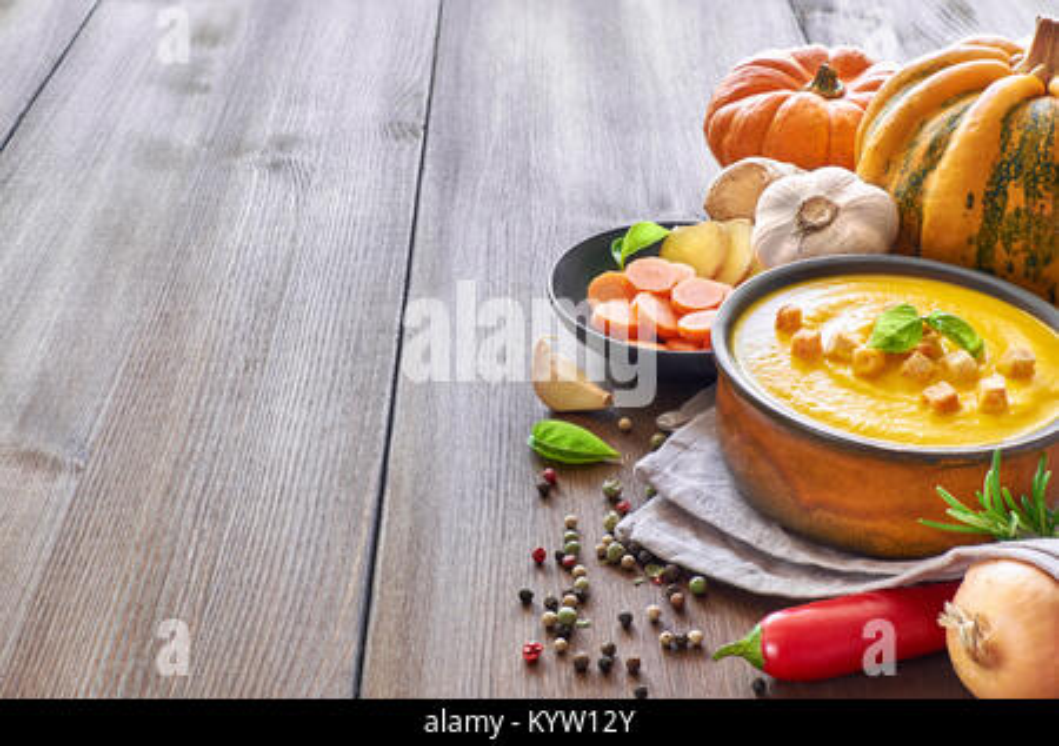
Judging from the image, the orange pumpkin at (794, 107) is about 9.9cm long.
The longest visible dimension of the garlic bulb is 6.2cm.
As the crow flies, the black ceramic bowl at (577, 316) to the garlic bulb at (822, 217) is 11.8cm.
